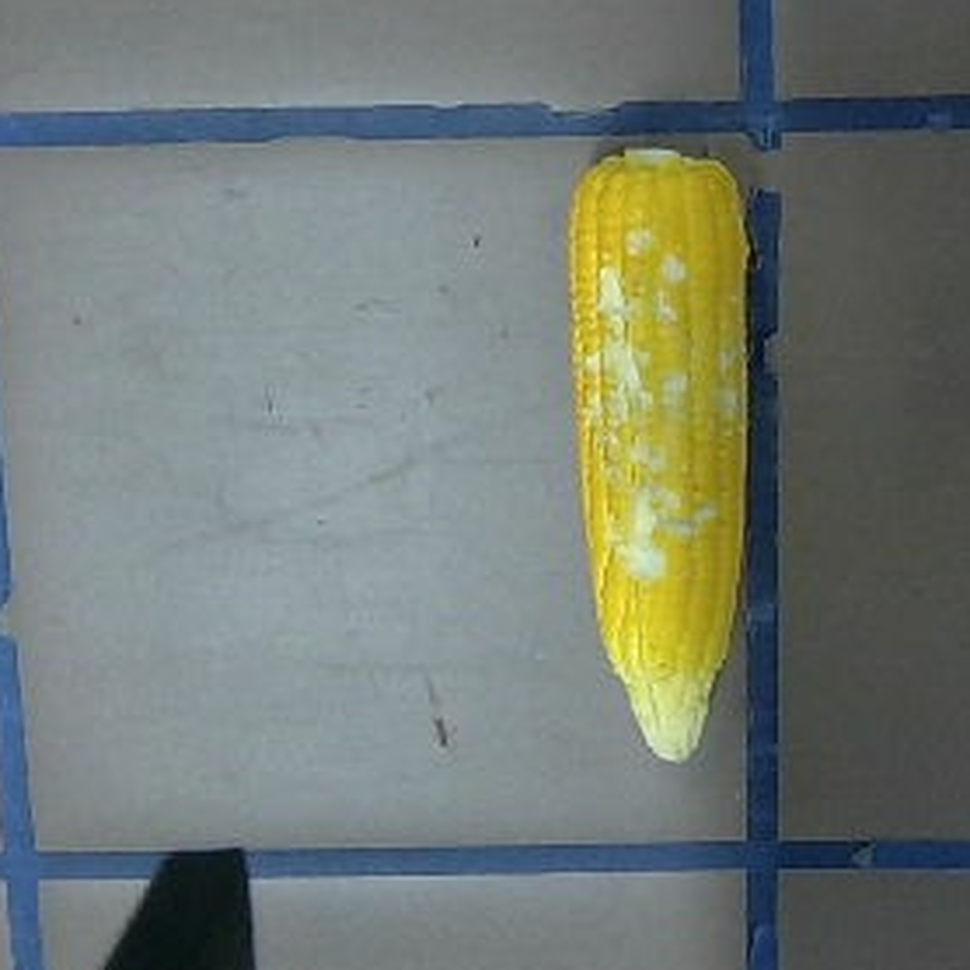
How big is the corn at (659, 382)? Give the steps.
Real span ≈ 18.0 cm
Edges: (659, 151), (659, 755)
Span in the image = 755 − 151 = 604 px
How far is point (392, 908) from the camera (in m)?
0.524
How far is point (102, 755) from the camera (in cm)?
51.4
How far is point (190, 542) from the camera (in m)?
0.501
